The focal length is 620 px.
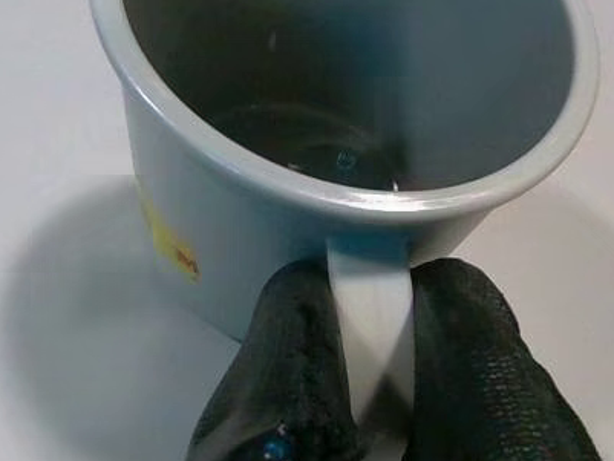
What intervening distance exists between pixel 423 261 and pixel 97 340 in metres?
0.09

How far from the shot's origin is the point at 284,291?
7.7 centimetres

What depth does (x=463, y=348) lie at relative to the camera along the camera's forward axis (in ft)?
0.22

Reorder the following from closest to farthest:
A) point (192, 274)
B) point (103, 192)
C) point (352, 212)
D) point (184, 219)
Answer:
point (352, 212), point (184, 219), point (192, 274), point (103, 192)

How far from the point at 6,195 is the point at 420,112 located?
0.11 meters

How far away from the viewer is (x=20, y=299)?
15.2cm

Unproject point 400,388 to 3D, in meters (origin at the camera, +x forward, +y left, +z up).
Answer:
(0.078, -0.012, -0.020)

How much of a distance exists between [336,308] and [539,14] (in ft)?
0.22

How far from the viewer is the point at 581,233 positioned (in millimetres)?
199

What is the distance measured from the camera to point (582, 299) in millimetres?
186

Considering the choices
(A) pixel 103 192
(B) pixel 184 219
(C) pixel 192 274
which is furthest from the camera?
(A) pixel 103 192

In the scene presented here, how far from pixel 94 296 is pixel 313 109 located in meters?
0.07

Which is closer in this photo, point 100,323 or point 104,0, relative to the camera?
point 104,0

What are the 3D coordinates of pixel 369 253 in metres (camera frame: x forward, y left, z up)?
(0.083, -0.008, -0.003)

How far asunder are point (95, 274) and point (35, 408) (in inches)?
1.38

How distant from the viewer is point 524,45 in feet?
0.36

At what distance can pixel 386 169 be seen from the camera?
0.17 metres

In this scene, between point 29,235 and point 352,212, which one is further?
point 29,235

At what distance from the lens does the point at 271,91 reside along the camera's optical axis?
162 millimetres

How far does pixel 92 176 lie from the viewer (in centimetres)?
17.2

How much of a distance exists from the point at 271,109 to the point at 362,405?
105mm

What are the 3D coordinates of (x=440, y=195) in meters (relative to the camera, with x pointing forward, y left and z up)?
(0.080, -0.017, 0.005)

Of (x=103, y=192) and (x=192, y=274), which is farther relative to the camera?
(x=103, y=192)
